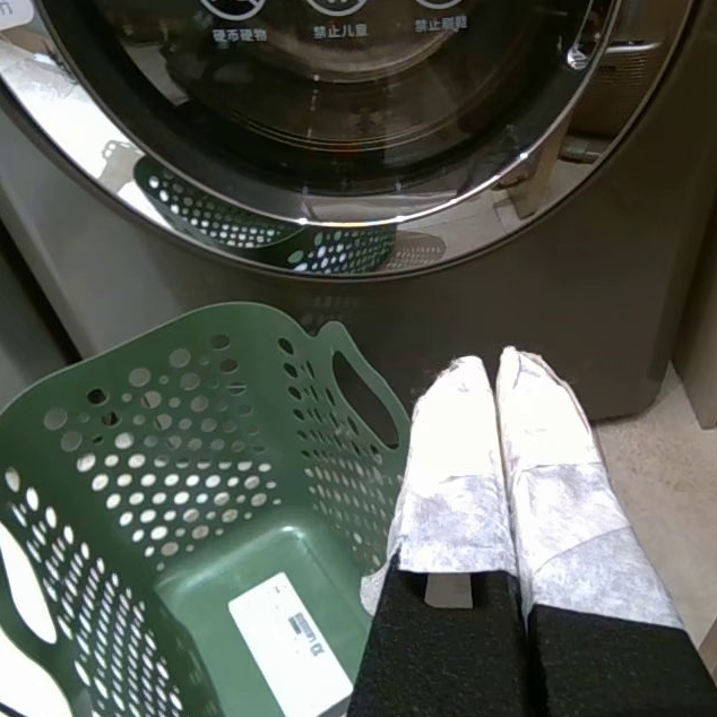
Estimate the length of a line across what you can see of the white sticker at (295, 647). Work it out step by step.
Actual size ≈ 6.8 cm
Endpoints: (259, 668), (320, 633)
Size in the image = sqrt((320 - 259)^2 + (668 - 633)^2) = 70 px
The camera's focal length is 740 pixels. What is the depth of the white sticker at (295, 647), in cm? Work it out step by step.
Distance = focal length * actual size / size in the image = 740 * 6.8 / 70 = 71.9 cm
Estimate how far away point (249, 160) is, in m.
0.586
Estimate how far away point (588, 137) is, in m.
0.582
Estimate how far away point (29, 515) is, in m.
0.564
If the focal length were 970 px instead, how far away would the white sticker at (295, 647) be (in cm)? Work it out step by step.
Distance = focal length * actual size / size in the image = 970 * 6.8 / 70 = 94.2 cm
